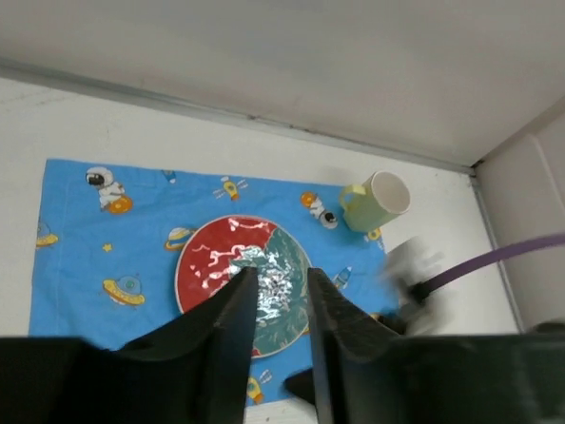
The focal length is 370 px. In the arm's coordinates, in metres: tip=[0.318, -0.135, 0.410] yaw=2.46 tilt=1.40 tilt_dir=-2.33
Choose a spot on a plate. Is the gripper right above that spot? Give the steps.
Plate: at (210, 262)
Spot straight below the gripper: (161, 381)
Gap right in the picture: about 0.042 m
Gap up in the picture: about 0.163 m
Picture right, in the arm's axes = (cos(yaw), sin(yaw)) = (cos(2.46), sin(2.46)) = (-0.777, 0.630)
Picture up, in the arm's axes = (-sin(yaw), cos(yaw)) = (-0.630, -0.777)
Move = gap right * picture right + gap up * picture up = 0.042 * (-0.777, 0.630) + 0.163 * (-0.630, -0.777) = (-0.135, -0.100) m
Target = tip + move = (0.318, -0.135) + (-0.135, -0.100) = (0.183, -0.235) m
Distance to move = sqrt((-0.135)^2 + (-0.100)^2) = 0.168 m
Lined up (within 0.02 m)? 0.168 >= 0.02, so no
